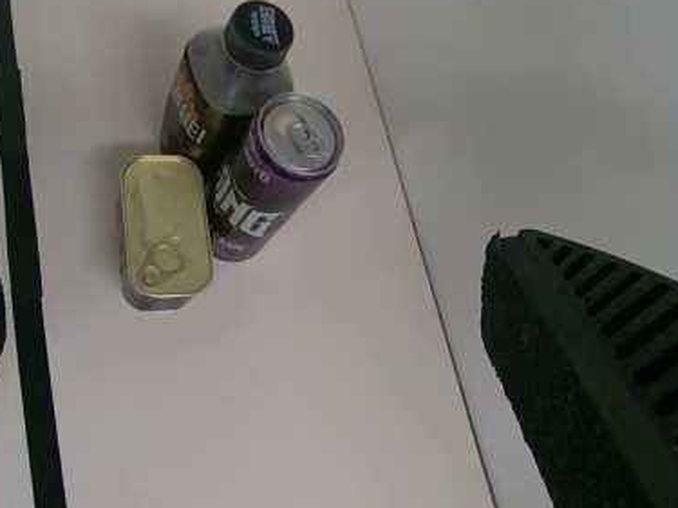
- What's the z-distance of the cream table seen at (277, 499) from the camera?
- 48.6cm
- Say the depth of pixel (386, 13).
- 61.8cm
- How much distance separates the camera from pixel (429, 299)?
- 59.2cm
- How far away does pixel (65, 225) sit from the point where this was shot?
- 48.7cm
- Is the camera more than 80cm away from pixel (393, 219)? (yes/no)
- No
